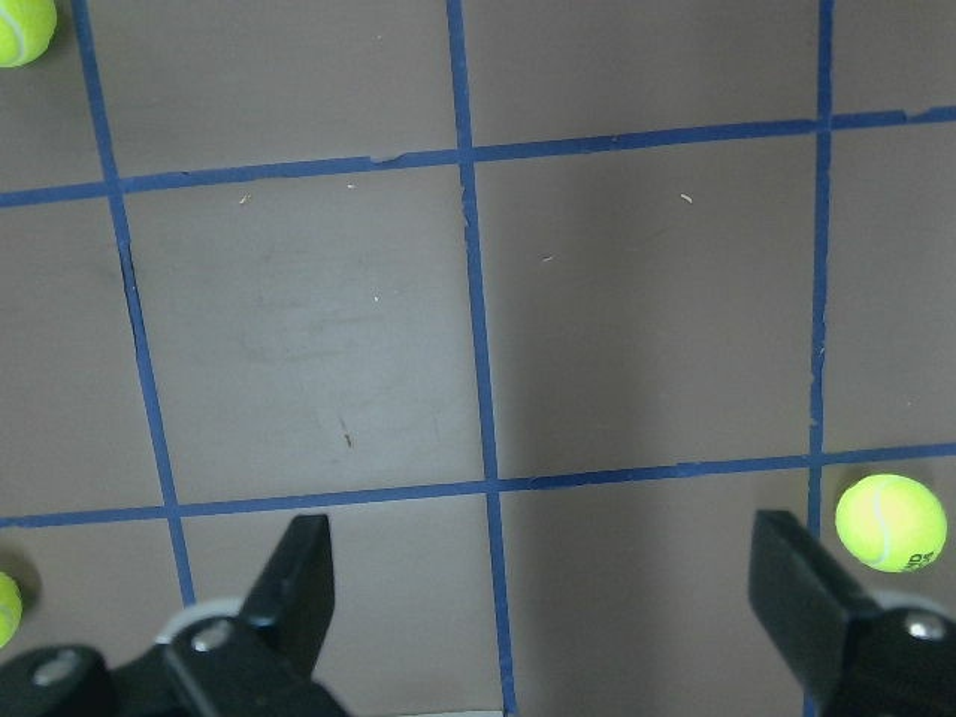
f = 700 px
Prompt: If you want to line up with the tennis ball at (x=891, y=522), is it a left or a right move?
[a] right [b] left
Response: [a] right

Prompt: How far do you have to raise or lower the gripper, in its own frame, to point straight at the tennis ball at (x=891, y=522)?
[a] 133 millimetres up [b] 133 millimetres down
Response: [b] 133 millimetres down

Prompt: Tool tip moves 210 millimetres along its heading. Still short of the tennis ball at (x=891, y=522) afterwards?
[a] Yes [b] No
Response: [a] Yes

